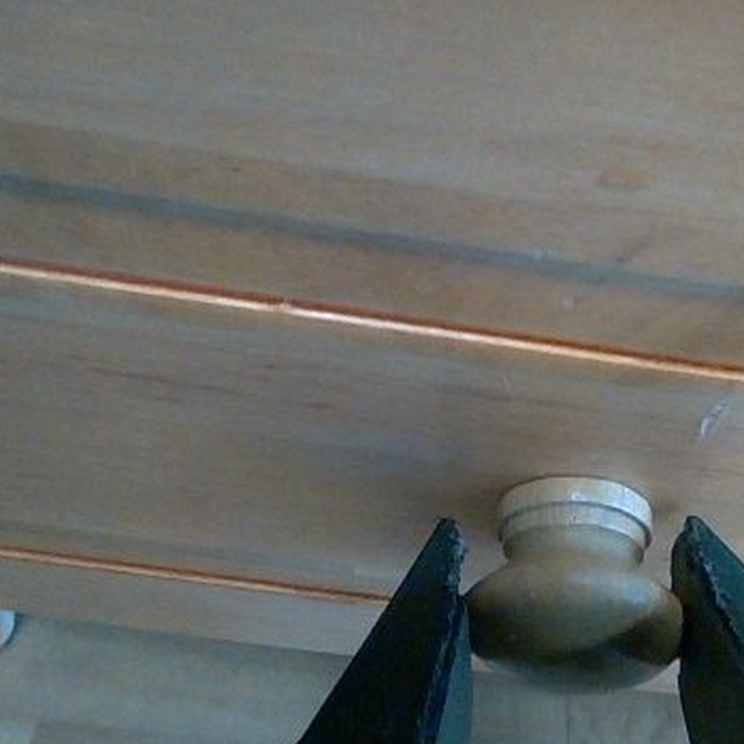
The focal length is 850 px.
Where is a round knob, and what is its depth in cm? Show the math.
Location: (572, 617)
Opposite edges: (574, 478), (574, 691)
Span in pixels = 691 - 478 = 213 px
True span ≈ 2.2 cm
Distance = focal length * true span / span in pixels = 850 * 2.2 / 213 = 8.8 cm
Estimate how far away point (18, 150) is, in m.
0.062
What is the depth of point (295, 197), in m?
0.064
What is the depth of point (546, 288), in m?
0.070
